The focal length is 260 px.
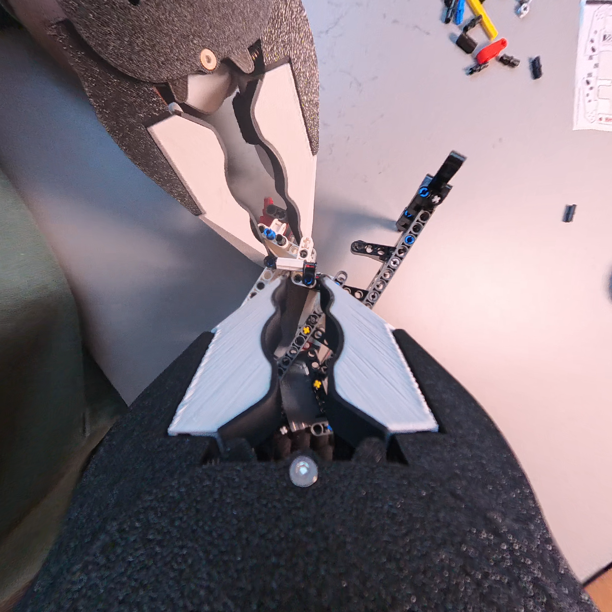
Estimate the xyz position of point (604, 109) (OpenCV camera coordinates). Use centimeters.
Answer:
(27.6, -18.2, 23.7)

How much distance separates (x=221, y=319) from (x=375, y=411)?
16.8 centimetres

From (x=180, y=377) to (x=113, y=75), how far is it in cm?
11.2

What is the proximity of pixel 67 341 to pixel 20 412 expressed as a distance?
4.9 cm

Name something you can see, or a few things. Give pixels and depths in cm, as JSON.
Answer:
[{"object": "instruction sheet", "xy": [596, 66], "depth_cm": 23.2}]

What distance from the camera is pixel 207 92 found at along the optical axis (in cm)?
12.6

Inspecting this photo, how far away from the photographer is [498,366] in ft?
0.83

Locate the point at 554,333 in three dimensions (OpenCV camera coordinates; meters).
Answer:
(0.250, 0.028, 0.258)

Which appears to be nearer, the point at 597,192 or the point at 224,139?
the point at 224,139

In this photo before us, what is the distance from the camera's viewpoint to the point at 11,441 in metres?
0.14

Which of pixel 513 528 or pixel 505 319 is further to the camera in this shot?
pixel 505 319

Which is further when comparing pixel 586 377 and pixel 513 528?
pixel 586 377

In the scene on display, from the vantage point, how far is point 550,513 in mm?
283

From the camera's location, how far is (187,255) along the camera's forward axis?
20.1 centimetres

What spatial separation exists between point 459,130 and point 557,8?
0.14 m

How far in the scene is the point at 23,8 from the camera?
0.11m

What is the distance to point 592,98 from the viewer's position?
235 millimetres

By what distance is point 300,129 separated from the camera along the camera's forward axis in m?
0.13
